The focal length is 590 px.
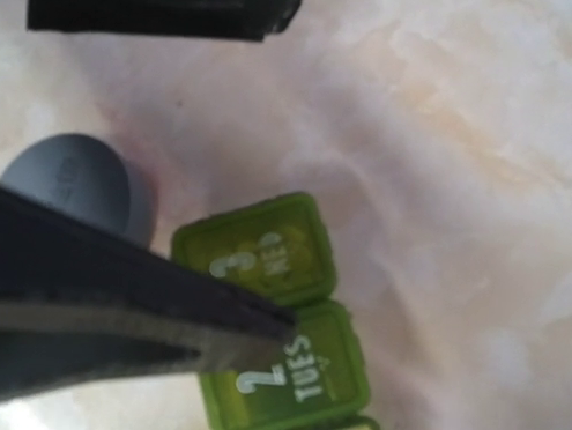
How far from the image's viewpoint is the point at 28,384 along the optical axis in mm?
94

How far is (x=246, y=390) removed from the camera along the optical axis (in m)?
0.141

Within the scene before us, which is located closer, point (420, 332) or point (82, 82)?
point (420, 332)

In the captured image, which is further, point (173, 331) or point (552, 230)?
point (552, 230)

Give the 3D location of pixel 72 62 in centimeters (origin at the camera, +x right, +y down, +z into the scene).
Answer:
(-7.9, -5.6, 20.7)

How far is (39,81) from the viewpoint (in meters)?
0.207

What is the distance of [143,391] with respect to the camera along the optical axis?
170 millimetres

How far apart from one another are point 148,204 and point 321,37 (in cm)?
7.9

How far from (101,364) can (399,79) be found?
13.1 centimetres

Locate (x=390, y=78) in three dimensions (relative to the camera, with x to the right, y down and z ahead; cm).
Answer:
(3.3, -4.4, 18.5)

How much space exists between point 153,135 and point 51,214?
12.3 centimetres

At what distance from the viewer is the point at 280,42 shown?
0.195 m

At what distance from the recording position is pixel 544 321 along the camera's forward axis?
0.158m

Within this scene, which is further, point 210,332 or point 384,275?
point 384,275

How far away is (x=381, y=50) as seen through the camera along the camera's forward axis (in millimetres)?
189

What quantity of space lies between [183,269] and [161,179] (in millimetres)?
107

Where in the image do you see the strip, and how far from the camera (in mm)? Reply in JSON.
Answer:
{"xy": [290, 382], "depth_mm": 140}

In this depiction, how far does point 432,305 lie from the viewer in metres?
0.165
